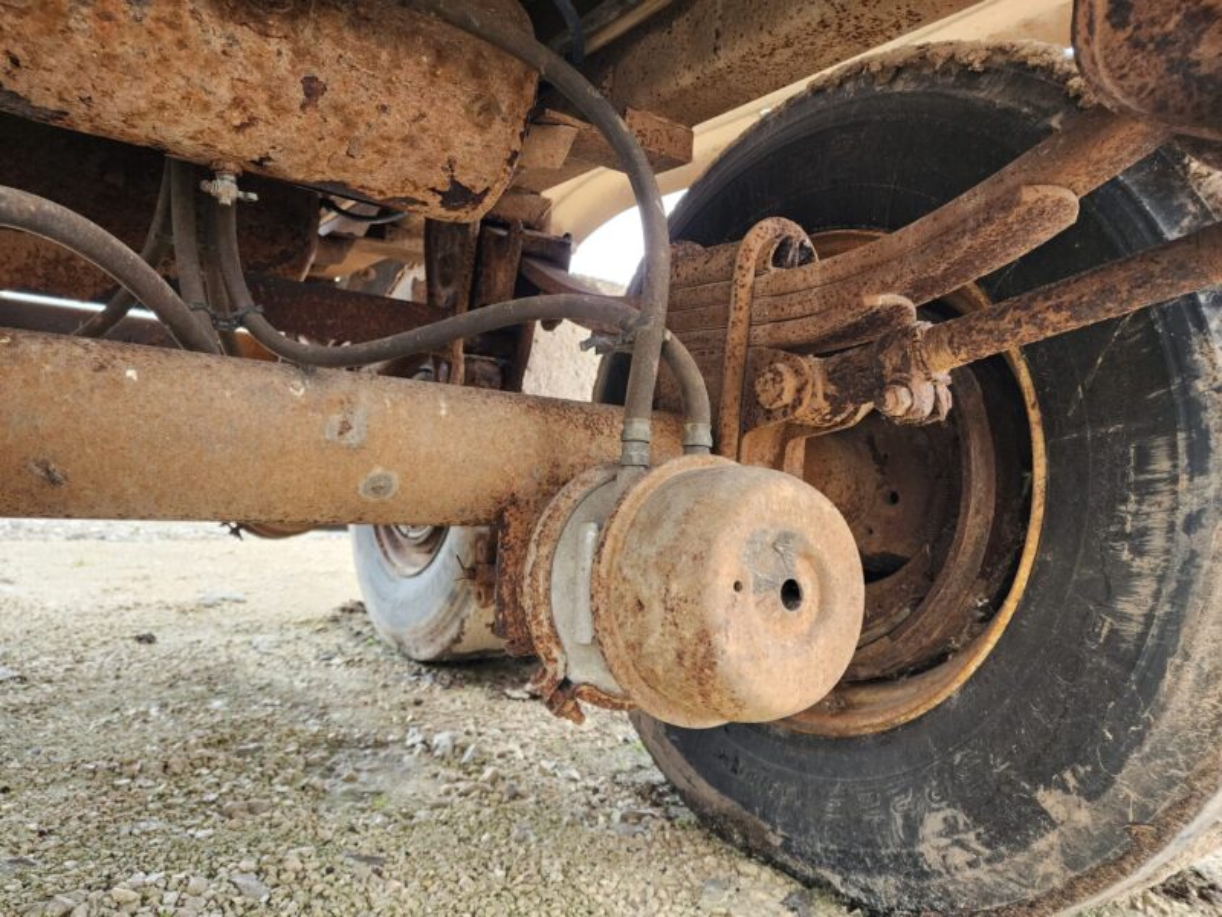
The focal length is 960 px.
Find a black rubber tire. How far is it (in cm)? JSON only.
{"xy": [426, 599], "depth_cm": 213.4}
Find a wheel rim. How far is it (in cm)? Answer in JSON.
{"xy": [934, 534], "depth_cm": 124.1}
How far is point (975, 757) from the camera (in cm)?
102.4
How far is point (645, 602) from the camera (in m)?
0.850
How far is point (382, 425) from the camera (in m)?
0.992
